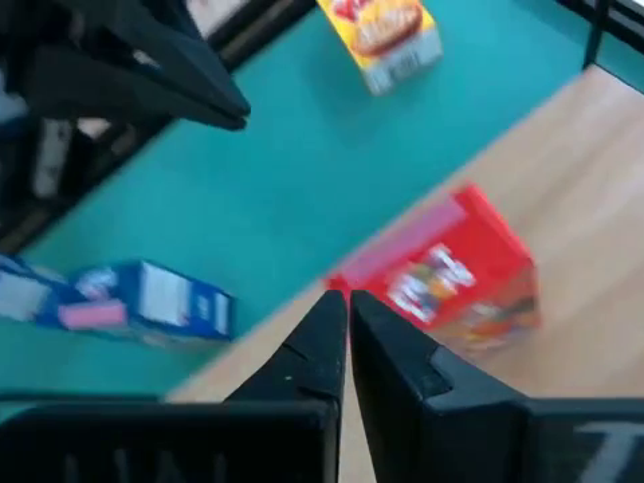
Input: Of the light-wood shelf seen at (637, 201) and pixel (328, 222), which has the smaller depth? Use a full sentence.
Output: Measured from the camera, the closer of the light-wood shelf seen at (637, 201) and pixel (328, 222) is the light-wood shelf seen at (637, 201).
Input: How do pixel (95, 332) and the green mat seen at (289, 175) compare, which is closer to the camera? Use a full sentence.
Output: In the comparison between pixel (95, 332) and the green mat seen at (289, 175), the closer to the camera is pixel (95, 332).
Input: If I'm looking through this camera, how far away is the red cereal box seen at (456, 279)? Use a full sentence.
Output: Looking through the camera, the red cereal box seen at (456, 279) is about 16.5 cm away.
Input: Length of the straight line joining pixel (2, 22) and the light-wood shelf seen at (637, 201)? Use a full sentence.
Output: The vector from pixel (2, 22) to the light-wood shelf seen at (637, 201) has a length of 32.4 cm.
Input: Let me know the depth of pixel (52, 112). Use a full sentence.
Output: In this image, the depth of pixel (52, 112) is roughly 16.8 cm.
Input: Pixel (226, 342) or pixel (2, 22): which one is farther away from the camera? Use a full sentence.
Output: For pixel (226, 342) versus pixel (2, 22), the deeper object is pixel (226, 342).
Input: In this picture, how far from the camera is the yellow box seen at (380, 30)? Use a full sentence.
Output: Along the camera's viewing axis, the yellow box seen at (380, 30) is 37.2 cm out.
